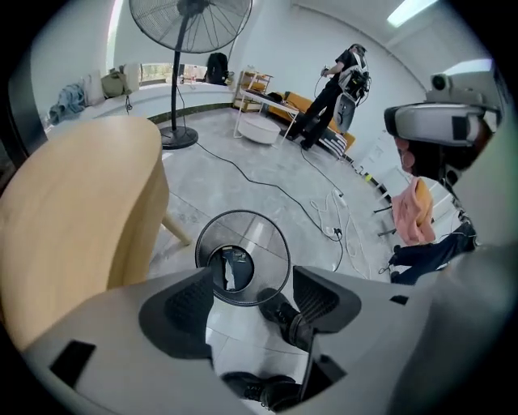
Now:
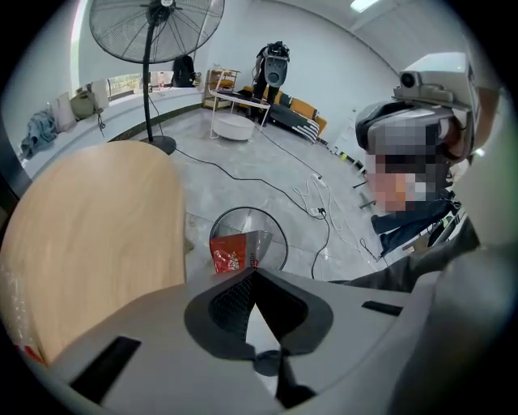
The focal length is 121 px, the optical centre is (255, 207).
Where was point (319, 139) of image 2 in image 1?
[345, 155]
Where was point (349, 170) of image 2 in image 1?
[371, 193]
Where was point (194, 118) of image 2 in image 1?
[222, 116]
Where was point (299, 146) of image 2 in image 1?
[324, 159]
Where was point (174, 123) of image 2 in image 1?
[201, 117]
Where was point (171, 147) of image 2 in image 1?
[192, 139]
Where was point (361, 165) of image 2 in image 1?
[384, 190]
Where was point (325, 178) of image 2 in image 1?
[346, 197]
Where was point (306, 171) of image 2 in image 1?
[327, 186]
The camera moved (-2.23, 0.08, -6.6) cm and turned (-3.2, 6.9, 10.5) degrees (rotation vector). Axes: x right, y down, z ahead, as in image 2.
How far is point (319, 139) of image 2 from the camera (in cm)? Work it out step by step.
Match in image 1: (345, 155)
Lens distortion: too large to triangulate
Estimated depth ~ 261.9 cm
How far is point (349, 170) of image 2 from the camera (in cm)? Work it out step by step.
Match in image 1: (371, 193)
Lens distortion: too large to triangulate
Estimated depth ~ 217.2 cm
